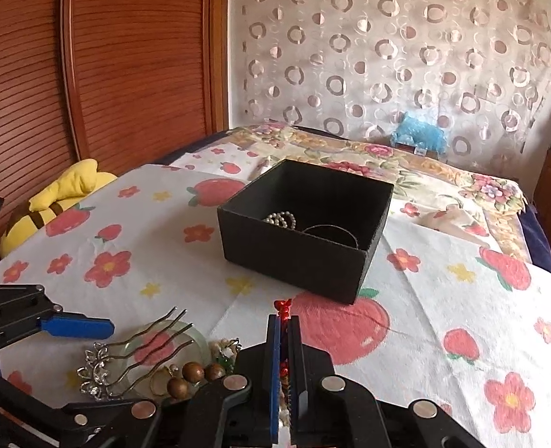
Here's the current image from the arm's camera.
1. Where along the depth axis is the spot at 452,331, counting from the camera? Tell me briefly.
19.6 cm from the camera.
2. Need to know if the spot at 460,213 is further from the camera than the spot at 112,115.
No
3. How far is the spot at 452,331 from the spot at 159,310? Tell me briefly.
About 24.4 cm, straight-line.
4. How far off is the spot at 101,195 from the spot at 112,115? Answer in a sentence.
That's roughly 64.5 cm.
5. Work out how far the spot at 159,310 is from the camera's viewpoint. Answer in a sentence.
The camera is 22.1 cm from the spot at 159,310.
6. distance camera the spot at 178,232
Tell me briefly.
Close to 31.2 cm.
